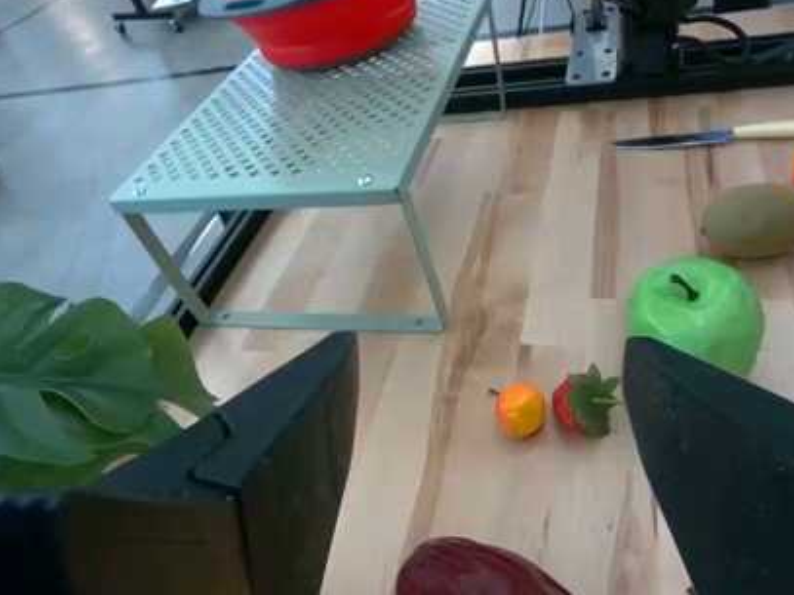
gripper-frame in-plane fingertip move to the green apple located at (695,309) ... Right: 13cm and down: 9cm
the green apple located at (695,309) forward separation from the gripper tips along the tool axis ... 21cm
